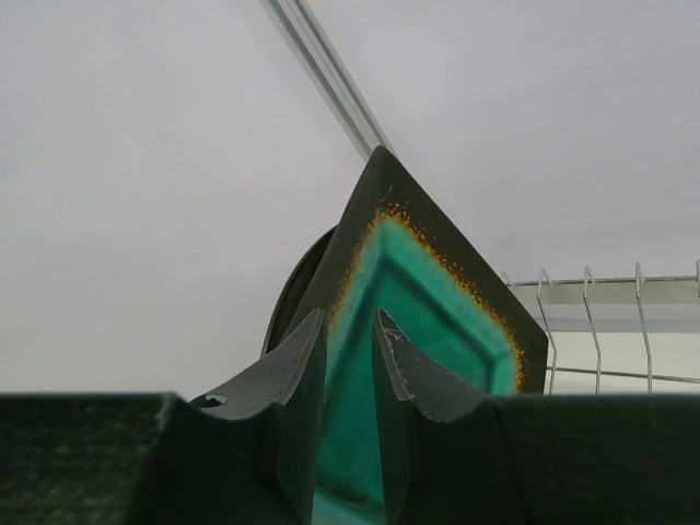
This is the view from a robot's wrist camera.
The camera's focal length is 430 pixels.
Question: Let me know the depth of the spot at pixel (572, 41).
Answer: Its depth is about 37.4 centimetres.

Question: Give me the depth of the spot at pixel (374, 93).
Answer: Estimated at 49.5 centimetres.

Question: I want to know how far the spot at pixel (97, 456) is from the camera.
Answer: About 3.1 centimetres from the camera.

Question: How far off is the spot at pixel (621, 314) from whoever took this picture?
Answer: Its depth is about 61.6 centimetres.

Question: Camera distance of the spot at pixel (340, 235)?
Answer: Roughly 19.2 centimetres from the viewpoint.

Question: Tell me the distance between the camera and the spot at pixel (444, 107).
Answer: The camera is 47.1 centimetres from the spot at pixel (444, 107).

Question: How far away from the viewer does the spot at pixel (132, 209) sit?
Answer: 32.6 centimetres from the camera.

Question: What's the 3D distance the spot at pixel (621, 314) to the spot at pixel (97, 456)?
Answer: Around 71.5 centimetres.

